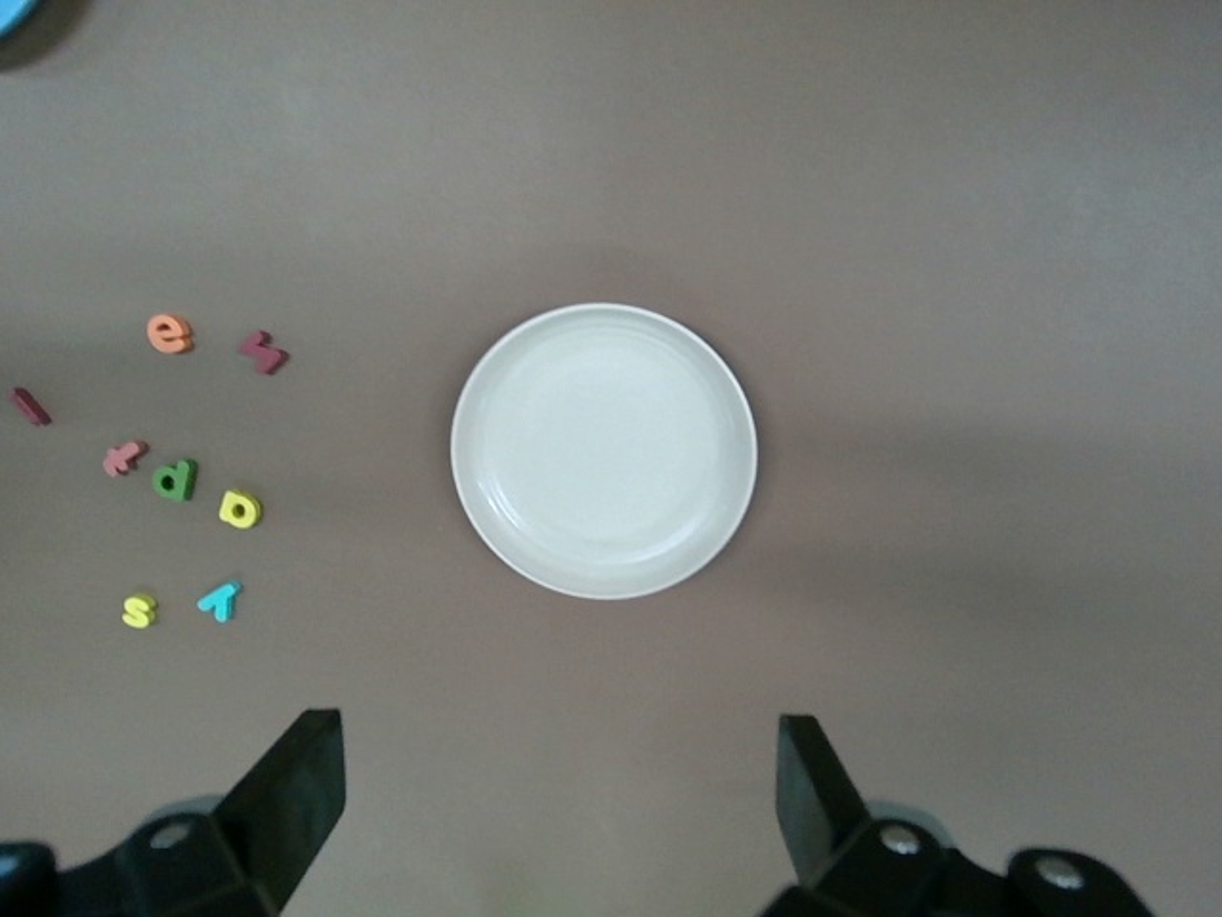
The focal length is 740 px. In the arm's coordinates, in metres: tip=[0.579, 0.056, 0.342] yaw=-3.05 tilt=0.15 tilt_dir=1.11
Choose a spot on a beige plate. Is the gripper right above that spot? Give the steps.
Beige plate: pixel (604, 453)
Where the gripper would land: (633, 428)
Gap right in the picture ≈ -0.021 m
Gap up in the picture ≈ -0.017 m
Picture right, in the arm's axes = (cos(yaw), sin(yaw)) = (cos(-3.05), sin(-3.05)) = (-0.996, -0.091)
Picture up, in the arm's axes = (-sin(yaw), cos(yaw)) = (0.091, -0.996)
Move = gap right × picture right + gap up × picture up = -0.021 × (-0.996, -0.091) + (-0.017) × (0.091, -0.996) = (0.019, 0.019) m
Goal = tip + move = (0.579, 0.056) + (0.019, 0.019) = (0.598, 0.075) m
Length of the move = √(0.019² + 0.019²) = 0.027 m
Lined up (within 0.02 m)? 0.027 ≥ 0.02, so no
